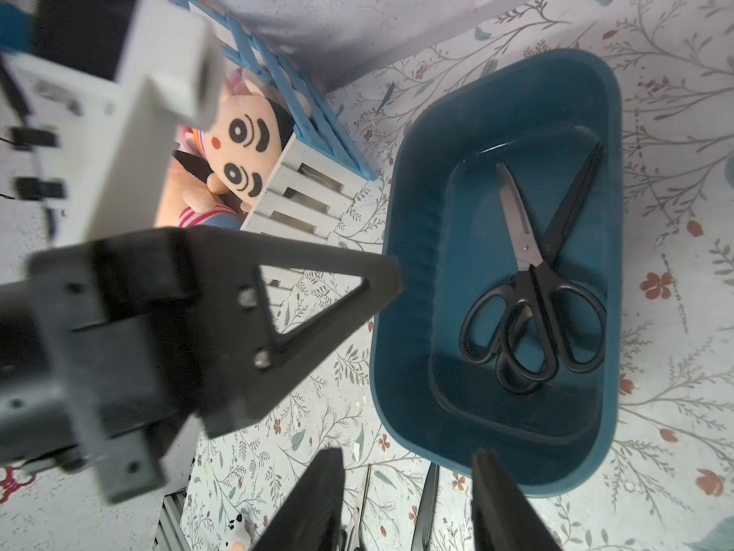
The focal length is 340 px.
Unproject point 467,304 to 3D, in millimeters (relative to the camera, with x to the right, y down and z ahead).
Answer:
(89, 23, 285)

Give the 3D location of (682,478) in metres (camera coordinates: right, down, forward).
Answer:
(0.173, 0.104, 0.164)

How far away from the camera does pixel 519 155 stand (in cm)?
27.2

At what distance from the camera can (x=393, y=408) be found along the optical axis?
259 millimetres

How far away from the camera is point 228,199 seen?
482 mm

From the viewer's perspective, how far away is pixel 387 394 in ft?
0.871

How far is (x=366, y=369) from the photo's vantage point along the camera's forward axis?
0.359 metres

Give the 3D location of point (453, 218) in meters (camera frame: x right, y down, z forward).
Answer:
(0.084, -0.051, 0.313)

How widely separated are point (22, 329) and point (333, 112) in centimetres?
47.0

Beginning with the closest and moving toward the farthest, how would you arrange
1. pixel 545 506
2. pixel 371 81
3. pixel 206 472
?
pixel 545 506 → pixel 371 81 → pixel 206 472

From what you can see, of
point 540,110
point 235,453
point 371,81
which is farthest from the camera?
point 235,453

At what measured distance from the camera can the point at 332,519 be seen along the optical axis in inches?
3.53

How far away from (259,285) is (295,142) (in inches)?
10.31

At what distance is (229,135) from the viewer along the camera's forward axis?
377 mm

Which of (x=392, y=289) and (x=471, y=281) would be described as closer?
(x=392, y=289)

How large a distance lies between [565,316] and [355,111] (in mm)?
376

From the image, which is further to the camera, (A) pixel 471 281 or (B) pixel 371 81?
(B) pixel 371 81

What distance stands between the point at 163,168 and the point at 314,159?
24.7cm

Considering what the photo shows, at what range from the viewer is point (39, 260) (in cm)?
9.7

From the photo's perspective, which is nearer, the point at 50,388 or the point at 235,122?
the point at 50,388

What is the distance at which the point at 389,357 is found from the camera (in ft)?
0.918

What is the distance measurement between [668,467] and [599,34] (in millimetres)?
284

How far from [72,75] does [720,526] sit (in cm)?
33.2
